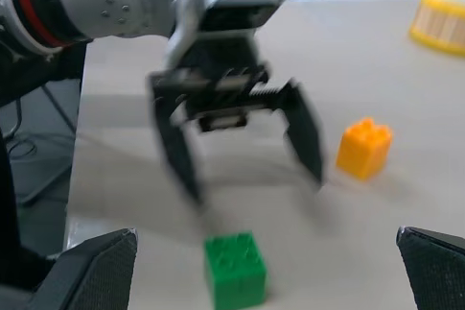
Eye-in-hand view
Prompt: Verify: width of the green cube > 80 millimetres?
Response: No.

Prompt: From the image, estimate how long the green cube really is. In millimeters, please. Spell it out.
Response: Forty-four millimetres.

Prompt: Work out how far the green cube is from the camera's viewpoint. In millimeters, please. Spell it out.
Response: Two hundred six millimetres.

